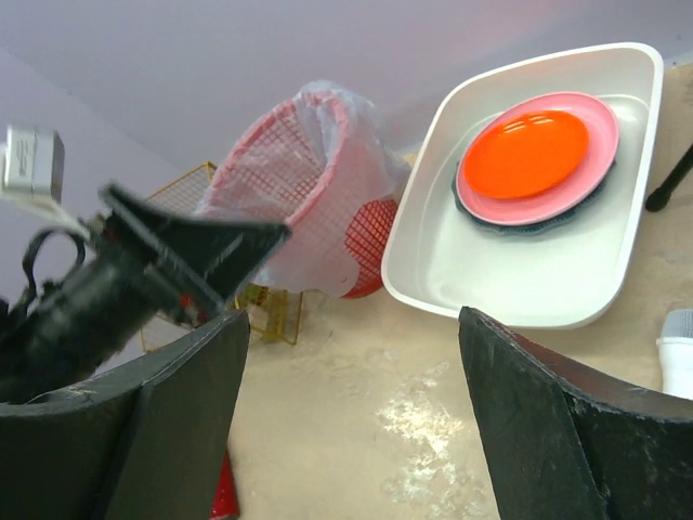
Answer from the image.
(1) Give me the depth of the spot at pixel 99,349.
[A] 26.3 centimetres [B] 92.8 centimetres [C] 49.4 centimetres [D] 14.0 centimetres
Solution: A
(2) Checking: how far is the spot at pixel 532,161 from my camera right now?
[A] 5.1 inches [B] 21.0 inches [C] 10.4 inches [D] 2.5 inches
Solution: B
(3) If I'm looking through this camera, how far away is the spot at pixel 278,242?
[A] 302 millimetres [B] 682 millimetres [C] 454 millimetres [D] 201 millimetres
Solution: A
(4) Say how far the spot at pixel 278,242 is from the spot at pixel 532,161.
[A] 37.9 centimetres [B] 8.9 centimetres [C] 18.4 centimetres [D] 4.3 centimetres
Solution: A
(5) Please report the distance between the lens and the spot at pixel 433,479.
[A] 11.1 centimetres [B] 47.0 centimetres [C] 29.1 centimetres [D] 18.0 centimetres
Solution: B
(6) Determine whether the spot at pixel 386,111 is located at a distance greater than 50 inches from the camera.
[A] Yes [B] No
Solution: B
